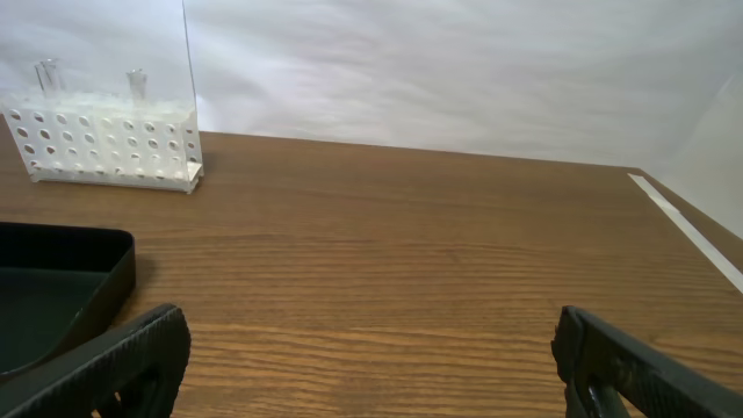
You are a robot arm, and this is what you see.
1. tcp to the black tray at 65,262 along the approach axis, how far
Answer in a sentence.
To be level with the black tray at 65,262, the gripper must still advance 0.158 m.
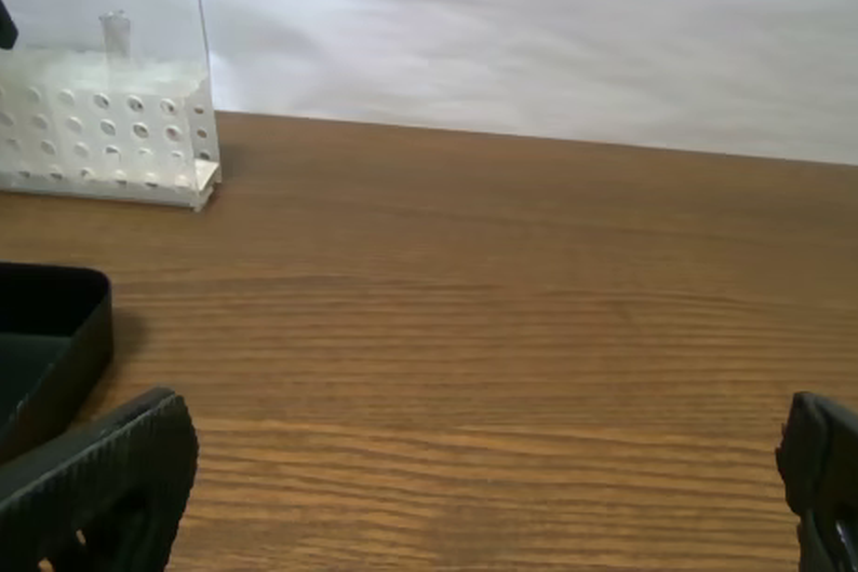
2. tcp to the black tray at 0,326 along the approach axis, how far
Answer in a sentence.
To be level with the black tray at 0,326, the gripper must still advance 0.158 m.
